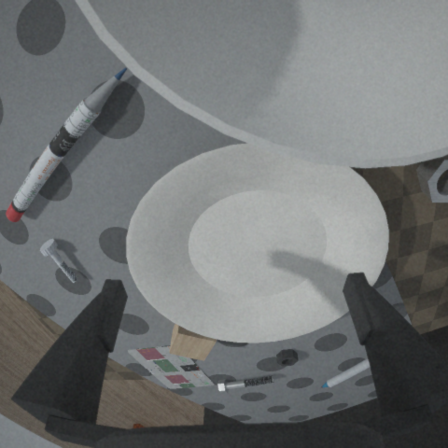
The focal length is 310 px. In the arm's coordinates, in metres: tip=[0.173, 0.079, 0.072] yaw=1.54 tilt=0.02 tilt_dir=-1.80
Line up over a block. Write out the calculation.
Block: pixel (190, 343)
Going straight down, the gripper lands at: (235, 218)
Offset right in the image: about -0.032 m
Offset up in the image: about -0.094 m
Image right, in the arm's axes = (cos(yaw), sin(yaw)) = (cos(1.54), sin(1.54)) = (0.031, 1.000)
Image up, in the arm's axes = (-sin(yaw), cos(yaw)) = (-1.000, 0.031)
Move = offset right * image right + offset up * image up = -0.032 * (0.031, 1.000) + (-0.094) * (-1.000, 0.031) = (0.093, -0.035) m
New position = tip + move = (0.173, 0.079) + (0.093, -0.035) = (0.266, 0.044) m
Distance to move = sqrt(0.093^2 + (-0.035)^2) = 0.099 m
Already lined up (within 0.02 m)? 0.099 >= 0.02, so no
